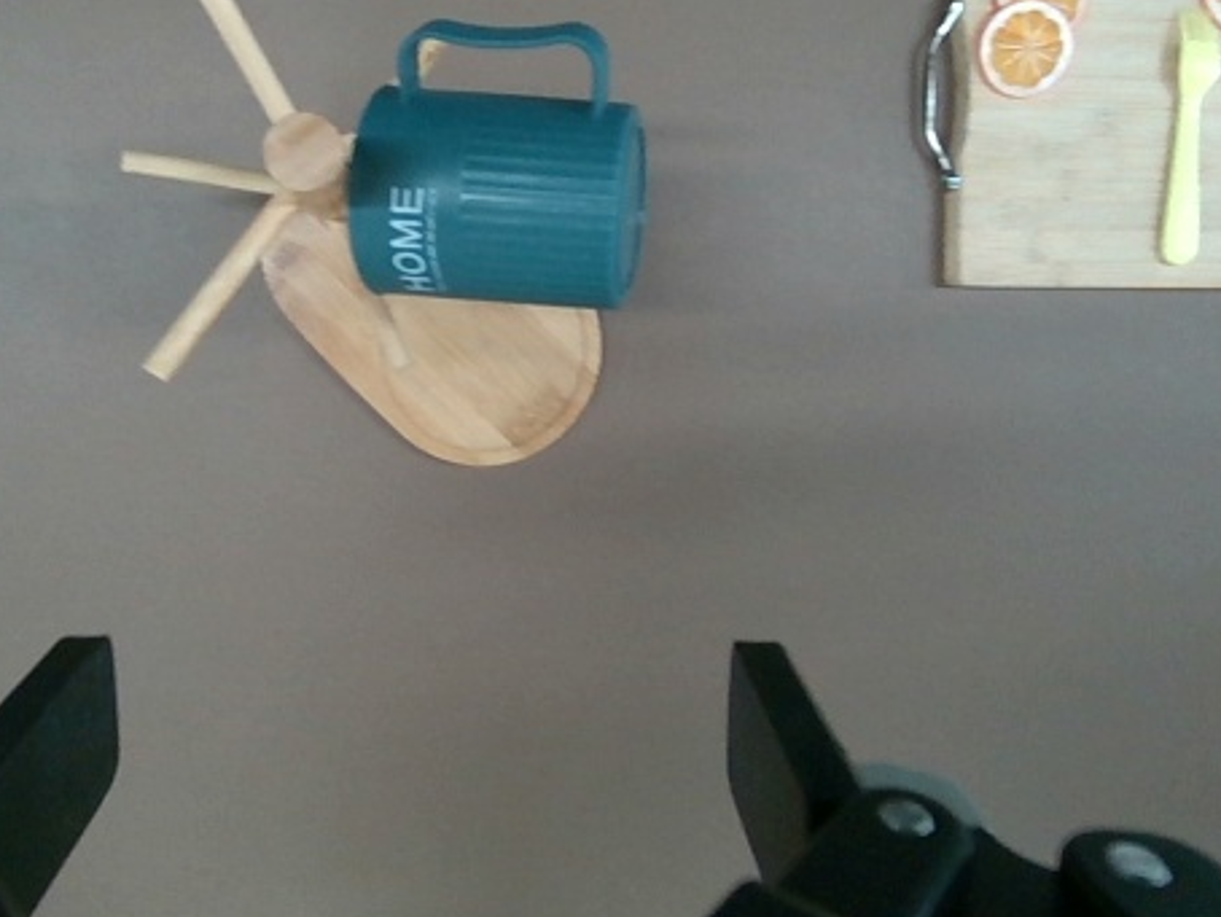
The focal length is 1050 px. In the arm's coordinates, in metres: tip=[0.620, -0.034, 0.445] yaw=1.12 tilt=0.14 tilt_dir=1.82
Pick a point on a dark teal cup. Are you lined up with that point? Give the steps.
Dark teal cup: pixel (504, 200)
Where the gripper would land: (386, 423)
Error right in the picture ≈ 0.039 m
Error up in the picture ≈ 0.101 m
Picture right, in the arm's axes = (cos(yaw), sin(yaw)) = (cos(1.12), sin(1.12)) = (0.436, 0.900)
Picture up, in the arm's axes = (-sin(yaw), cos(yaw)) = (-0.900, 0.436)
Move = error right · picture right + error up · picture up = 0.039 · (0.436, 0.900) + 0.101 · (-0.900, 0.436) = (-0.074, 0.079) m
Goal = tip + move = (0.620, -0.034) + (-0.074, 0.079) = (0.546, 0.045) m
Distance to move = √((-0.074)² + 0.079²) = 0.108 m
Lined up (within 0.02 m)? 0.108 ≥ 0.02, so no
